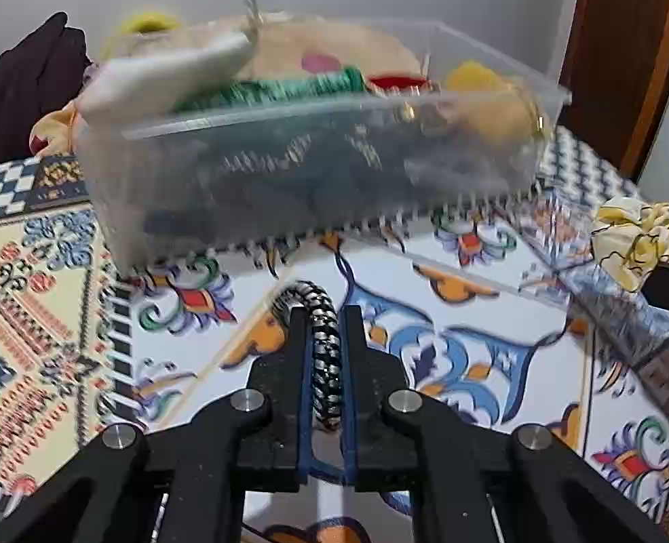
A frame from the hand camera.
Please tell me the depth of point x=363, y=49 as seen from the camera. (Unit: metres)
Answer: 0.295 m
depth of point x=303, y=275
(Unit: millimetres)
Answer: 193 mm
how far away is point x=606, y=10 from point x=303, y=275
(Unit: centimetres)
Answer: 233.8 cm
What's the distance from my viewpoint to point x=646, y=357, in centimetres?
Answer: 16.2 cm
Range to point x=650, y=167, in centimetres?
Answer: 110.4 cm
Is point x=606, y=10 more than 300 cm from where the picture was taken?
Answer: no
